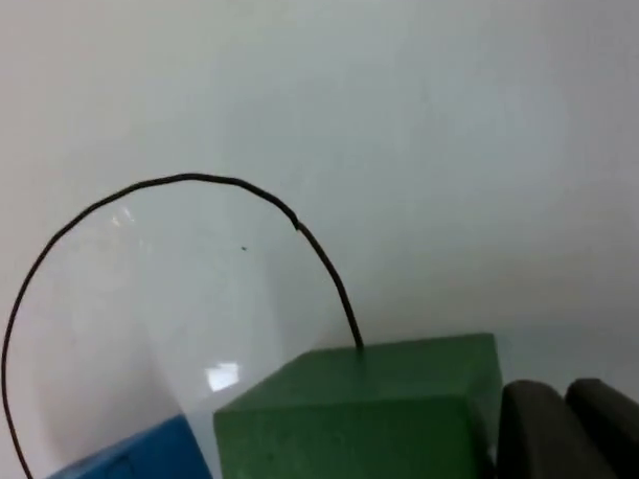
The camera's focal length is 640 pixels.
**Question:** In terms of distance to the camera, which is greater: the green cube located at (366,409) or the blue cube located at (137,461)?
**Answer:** The blue cube.

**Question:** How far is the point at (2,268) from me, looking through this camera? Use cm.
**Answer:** 21.1cm.

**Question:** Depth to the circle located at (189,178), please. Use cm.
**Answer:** 18.4cm.

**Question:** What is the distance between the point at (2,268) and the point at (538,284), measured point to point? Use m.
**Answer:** 0.167m.

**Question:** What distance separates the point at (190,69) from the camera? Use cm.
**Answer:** 18.1cm.

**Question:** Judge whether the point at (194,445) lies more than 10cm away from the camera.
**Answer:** Yep.

